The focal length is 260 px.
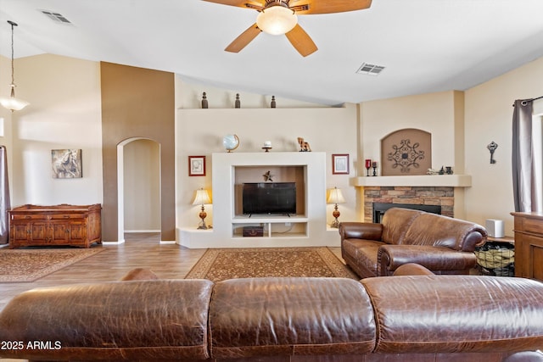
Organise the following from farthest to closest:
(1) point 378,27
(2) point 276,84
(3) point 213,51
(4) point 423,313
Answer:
1. (2) point 276,84
2. (3) point 213,51
3. (1) point 378,27
4. (4) point 423,313

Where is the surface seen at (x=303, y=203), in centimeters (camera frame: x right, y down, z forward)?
(67, 46, 550)

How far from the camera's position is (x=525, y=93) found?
3.41 m

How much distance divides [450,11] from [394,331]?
3024 mm

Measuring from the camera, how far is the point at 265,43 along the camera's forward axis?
11.6 feet

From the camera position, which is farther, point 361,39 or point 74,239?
point 74,239

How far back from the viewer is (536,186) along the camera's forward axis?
322 cm

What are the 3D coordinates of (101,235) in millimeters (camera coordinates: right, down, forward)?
(-3515, 1122, 5406)

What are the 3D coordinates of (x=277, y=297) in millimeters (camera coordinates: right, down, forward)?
(21, 375, 844)

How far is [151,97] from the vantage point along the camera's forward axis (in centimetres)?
535

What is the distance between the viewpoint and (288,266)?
3.82 m

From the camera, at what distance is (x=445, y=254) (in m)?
2.38

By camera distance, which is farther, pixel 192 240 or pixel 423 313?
pixel 192 240

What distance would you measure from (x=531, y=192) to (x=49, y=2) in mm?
6695

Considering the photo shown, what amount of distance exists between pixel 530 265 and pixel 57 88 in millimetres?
8145

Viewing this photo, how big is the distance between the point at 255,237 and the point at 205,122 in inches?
101

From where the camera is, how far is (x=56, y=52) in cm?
527

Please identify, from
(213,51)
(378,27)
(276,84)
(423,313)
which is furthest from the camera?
(276,84)

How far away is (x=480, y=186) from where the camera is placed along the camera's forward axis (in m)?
4.16

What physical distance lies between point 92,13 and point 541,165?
20.5ft

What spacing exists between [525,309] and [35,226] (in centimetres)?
677

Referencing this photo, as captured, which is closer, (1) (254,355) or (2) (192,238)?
(1) (254,355)

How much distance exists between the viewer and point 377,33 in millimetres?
3023
